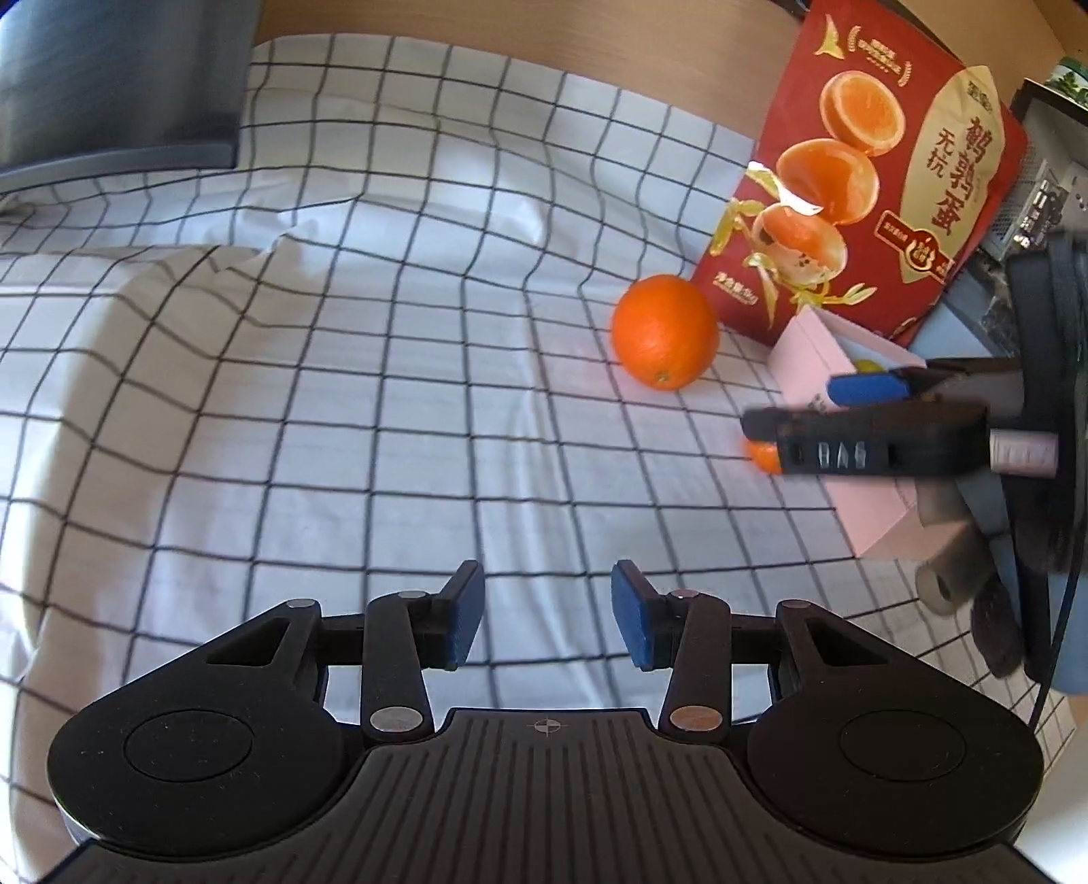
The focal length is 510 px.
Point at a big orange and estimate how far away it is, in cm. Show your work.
Location: (665, 332)
Opposite edges: (625, 293), (704, 372)
Span in pixels = √((704 - 625)² + (372 - 293)²) = 112 px
Physical span ≈ 6.8 cm
Distance from the camera = focal length × physical span / span in pixels = 510 × 6.8 / 112 = 31.0 cm
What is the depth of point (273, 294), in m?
0.28
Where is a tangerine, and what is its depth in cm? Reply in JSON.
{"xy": [763, 459], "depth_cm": 30.0}
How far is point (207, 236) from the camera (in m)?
0.28
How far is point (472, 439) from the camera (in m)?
0.26
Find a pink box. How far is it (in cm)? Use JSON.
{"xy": [808, 354], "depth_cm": 35.3}
